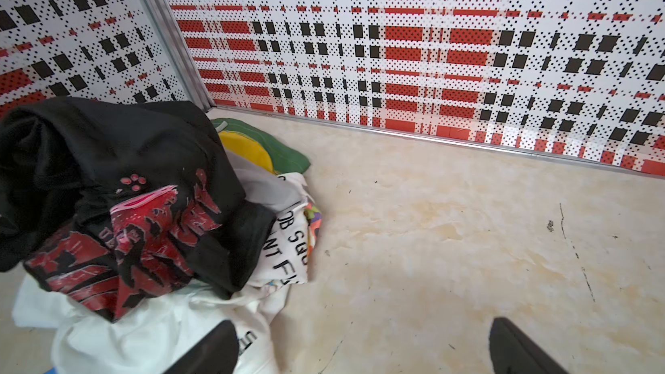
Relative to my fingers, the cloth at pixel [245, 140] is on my left.
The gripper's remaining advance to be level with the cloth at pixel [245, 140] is three hundred seventy-one millimetres.
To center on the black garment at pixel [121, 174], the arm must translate left.
